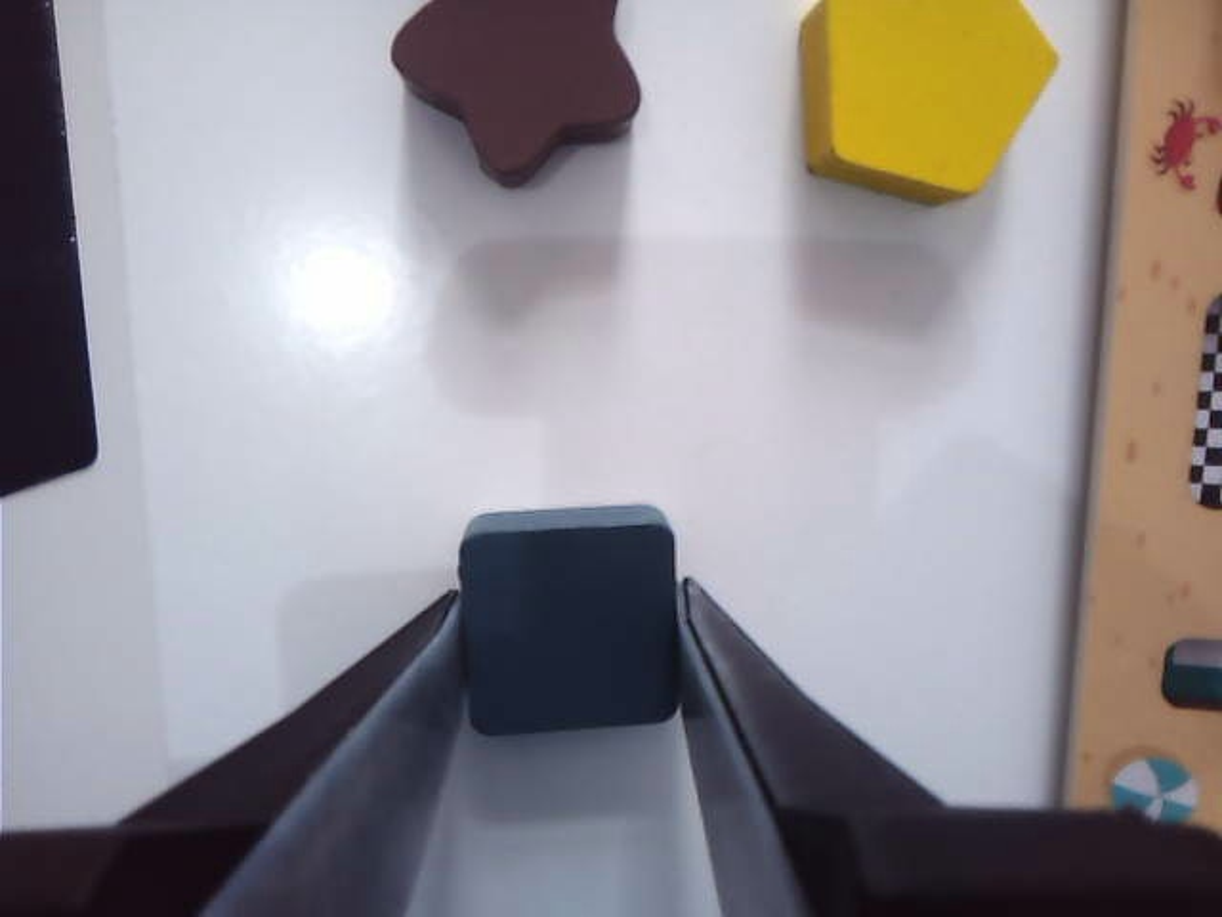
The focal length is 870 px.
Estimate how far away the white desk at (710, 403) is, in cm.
14.4
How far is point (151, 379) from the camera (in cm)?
14.0
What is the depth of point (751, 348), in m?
0.146
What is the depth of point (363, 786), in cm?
7.8
